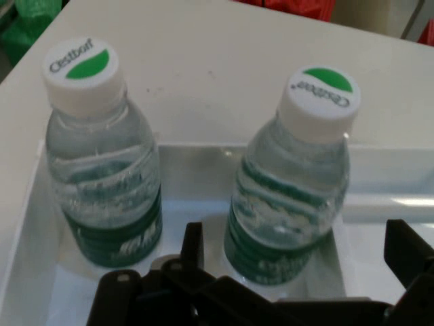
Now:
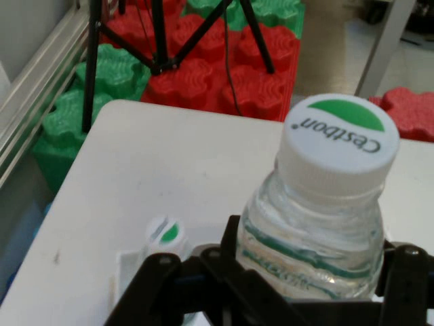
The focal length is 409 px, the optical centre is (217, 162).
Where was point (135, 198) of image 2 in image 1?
hidden
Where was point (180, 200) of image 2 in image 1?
[171, 99]
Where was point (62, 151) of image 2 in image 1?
hidden
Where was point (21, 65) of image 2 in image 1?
out of view
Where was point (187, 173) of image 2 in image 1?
[186, 68]
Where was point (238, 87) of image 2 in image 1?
out of view
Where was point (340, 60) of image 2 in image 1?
[384, 7]
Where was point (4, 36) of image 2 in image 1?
out of view
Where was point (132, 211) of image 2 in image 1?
hidden
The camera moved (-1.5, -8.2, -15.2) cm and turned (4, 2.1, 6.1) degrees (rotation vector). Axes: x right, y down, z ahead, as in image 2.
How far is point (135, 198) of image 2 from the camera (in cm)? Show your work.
In image 1: hidden, so can't triangulate
Depth ≈ 57.8 cm
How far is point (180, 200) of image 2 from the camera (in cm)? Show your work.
In image 1: (171, 99)
Lens distortion: small
With the camera's turn undone = (171, 99) rotated by (-4, -2.1, -6.1) degrees = (151, 134)
Disparity in y = 134 − 200 = -66 px
Pixels from centre = 134 − 162 = -28 px
Depth = (focal length × move down − pixels from centre × move ahead) ÷ disparity = (409 × (-8.2) − (-28) × (-15.2)) ÷ (-66) = (-3353.8 − 425.6) ÷ (-66) = -3779.4 ÷ (-66) = 57.3 cm
